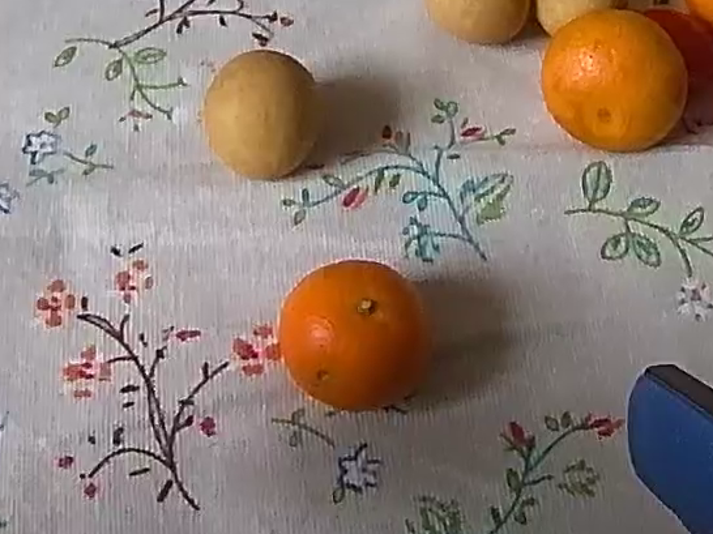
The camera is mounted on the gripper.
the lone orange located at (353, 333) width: 29 mm
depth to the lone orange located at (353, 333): 178 mm
